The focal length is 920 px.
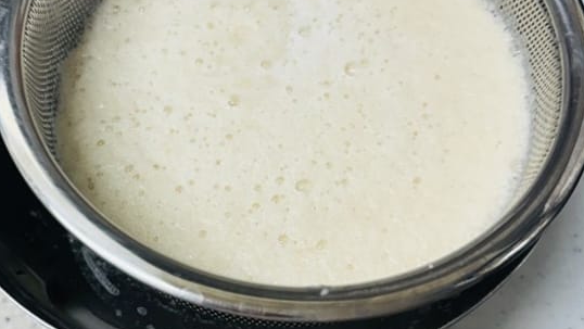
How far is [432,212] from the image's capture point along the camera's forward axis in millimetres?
482

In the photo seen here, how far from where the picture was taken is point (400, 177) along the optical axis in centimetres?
49

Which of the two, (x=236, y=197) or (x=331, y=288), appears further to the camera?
(x=236, y=197)

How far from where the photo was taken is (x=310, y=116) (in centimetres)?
50

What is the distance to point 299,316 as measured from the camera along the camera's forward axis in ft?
1.29

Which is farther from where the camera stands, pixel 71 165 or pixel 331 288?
pixel 71 165

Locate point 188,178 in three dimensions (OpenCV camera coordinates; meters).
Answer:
(-0.05, 0.01, 0.48)

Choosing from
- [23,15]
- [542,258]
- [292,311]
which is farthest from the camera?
[542,258]

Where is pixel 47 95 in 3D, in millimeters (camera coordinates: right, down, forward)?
(-133, -38, 494)

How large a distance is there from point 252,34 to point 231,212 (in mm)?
117

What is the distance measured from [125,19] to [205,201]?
0.13 m

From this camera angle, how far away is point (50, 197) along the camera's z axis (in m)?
0.41

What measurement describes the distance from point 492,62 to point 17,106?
0.87 ft

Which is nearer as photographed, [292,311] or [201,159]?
[292,311]

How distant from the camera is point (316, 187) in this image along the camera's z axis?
481 millimetres

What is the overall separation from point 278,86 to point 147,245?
0.44ft

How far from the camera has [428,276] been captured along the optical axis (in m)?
0.40

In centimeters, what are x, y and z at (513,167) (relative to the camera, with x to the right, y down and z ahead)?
(12, 0, 50)

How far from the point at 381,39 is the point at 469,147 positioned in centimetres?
8

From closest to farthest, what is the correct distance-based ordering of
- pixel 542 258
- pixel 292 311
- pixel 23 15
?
pixel 292 311
pixel 23 15
pixel 542 258

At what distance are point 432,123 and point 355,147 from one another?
0.05 m

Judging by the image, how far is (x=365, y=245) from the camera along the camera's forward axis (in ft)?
1.53

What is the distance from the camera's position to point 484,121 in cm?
52
